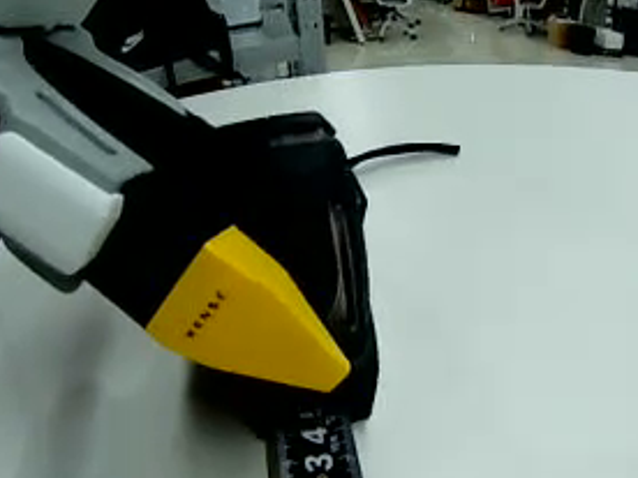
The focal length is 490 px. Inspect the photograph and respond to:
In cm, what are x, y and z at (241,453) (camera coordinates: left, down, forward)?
(2.6, 7.0, 14.9)

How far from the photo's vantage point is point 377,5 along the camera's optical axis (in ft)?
13.169

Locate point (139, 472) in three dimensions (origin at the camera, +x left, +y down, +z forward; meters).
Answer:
(0.062, 0.077, 0.144)

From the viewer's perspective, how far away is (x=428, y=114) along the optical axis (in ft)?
1.291

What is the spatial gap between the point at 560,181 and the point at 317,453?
243mm

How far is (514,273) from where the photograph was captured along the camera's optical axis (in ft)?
0.700

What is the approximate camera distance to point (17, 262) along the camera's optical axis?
0.270 meters

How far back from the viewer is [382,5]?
13.007 ft

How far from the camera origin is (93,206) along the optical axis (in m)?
0.095

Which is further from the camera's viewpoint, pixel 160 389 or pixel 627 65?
pixel 627 65

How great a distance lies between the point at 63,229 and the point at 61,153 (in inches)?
0.64

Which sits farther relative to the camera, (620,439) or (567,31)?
(567,31)

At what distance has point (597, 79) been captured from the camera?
0.498m

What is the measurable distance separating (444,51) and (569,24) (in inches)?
52.52

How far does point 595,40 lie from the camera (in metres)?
3.693

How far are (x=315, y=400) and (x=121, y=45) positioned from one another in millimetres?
968

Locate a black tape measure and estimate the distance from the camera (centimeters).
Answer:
[287,252], 13.3 centimeters

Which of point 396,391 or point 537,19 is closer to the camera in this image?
point 396,391
